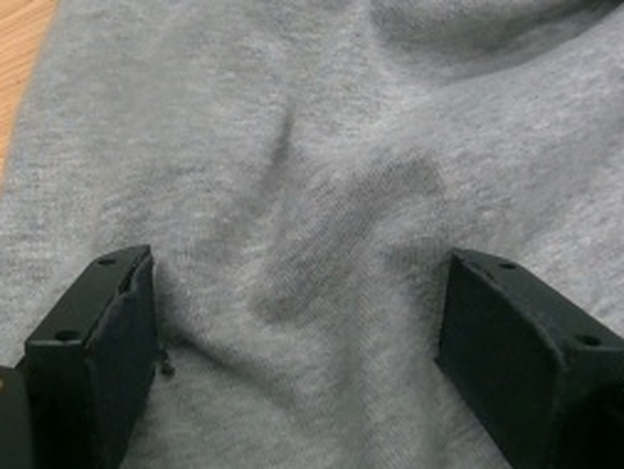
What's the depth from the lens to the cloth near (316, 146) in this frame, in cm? Somewhere near 10.6cm.
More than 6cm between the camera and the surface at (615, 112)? yes
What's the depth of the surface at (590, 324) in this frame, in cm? Somewhere near 7.3cm.
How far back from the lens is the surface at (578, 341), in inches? Approximately 2.7in.
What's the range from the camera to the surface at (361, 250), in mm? 97mm or so.
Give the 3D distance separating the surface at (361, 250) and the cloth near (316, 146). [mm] Around 23mm, point to point.
